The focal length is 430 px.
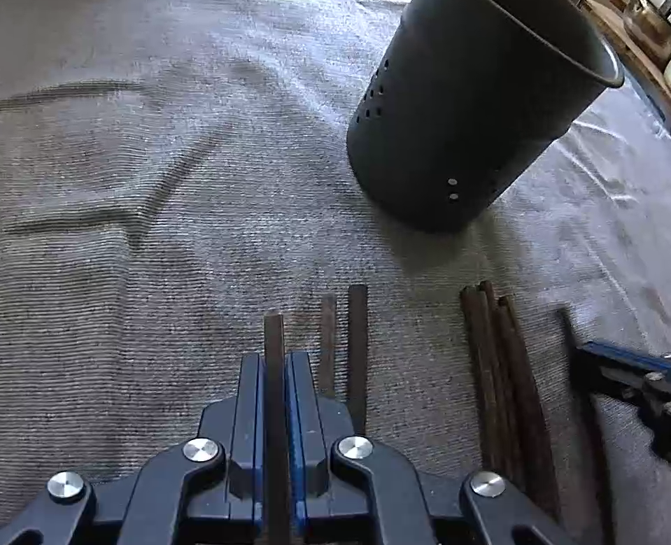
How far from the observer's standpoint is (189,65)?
0.598ft

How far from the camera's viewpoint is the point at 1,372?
105mm

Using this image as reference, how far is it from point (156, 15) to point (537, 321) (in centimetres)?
25.3

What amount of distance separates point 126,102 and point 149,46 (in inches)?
1.69

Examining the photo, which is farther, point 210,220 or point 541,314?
point 541,314

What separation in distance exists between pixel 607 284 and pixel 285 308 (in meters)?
0.199

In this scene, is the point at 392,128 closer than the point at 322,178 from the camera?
Yes

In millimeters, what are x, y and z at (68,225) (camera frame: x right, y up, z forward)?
(-95, 17, 133)

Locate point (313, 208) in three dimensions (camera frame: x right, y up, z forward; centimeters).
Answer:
(-0.9, 2.6, 17.2)

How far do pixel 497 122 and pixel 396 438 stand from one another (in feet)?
0.366

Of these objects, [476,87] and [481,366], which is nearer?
[476,87]

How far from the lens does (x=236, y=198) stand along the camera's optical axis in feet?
0.529

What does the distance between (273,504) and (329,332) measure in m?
0.062

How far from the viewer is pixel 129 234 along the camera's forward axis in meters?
0.140

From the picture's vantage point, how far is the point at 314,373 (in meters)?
0.145

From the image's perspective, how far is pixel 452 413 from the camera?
0.156m

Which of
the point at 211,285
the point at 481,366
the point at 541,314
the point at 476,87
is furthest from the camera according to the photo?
the point at 541,314

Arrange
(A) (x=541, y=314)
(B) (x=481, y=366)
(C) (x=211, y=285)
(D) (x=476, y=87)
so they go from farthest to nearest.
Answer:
1. (A) (x=541, y=314)
2. (B) (x=481, y=366)
3. (C) (x=211, y=285)
4. (D) (x=476, y=87)

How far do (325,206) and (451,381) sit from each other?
8.7 centimetres

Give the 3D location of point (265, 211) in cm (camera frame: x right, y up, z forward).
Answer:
(-2.7, 2.3, 16.3)

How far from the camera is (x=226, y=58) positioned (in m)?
0.192

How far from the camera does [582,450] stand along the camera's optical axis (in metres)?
0.172

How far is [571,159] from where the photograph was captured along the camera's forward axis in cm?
26.3
